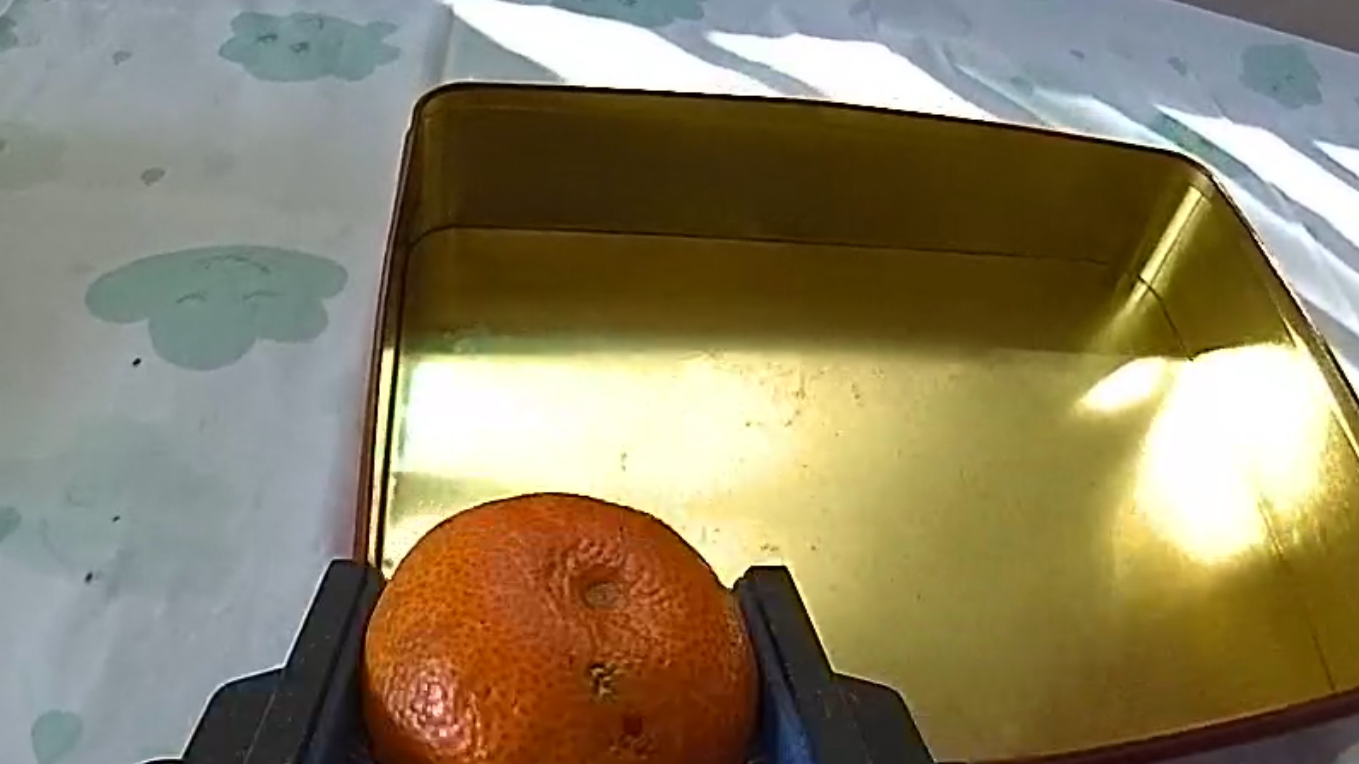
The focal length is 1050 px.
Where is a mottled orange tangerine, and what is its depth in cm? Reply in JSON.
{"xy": [558, 684], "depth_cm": 9.1}
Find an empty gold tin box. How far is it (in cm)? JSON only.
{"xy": [891, 424], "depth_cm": 25.8}
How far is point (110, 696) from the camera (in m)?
0.188
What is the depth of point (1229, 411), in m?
0.264
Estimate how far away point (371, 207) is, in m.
0.299
